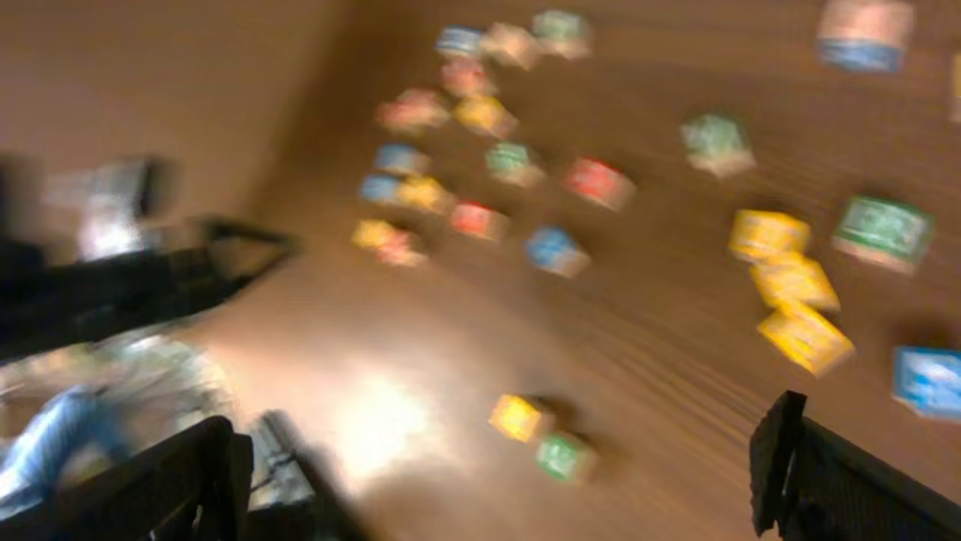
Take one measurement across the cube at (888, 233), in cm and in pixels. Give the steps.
Physical span ≈ 5.4 cm
Endpoints: (844, 219), (927, 246)
Span in pixels = sqrt((927 - 844)^2 + (246 - 219)^2) = 87 px
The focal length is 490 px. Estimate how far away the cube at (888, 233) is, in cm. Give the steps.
Distance from the camera = focal length * physical span / span in pixels = 490 * 5.4 / 87 = 30.4 cm
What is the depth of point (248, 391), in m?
0.772
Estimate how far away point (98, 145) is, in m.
0.814
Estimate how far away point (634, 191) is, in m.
0.443
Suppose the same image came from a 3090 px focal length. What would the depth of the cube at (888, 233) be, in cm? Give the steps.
Distance from the camera = focal length * physical span / span in pixels = 3090 * 5.4 / 87 = 191.8 cm
